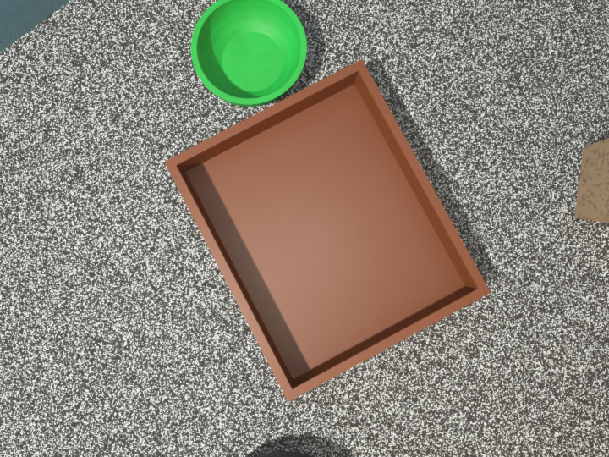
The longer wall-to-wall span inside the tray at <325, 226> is 7.3 in.
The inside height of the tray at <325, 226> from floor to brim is 1.0 in.
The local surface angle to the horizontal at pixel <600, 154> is 90 degrees.
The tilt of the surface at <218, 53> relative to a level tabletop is 36 degrees.
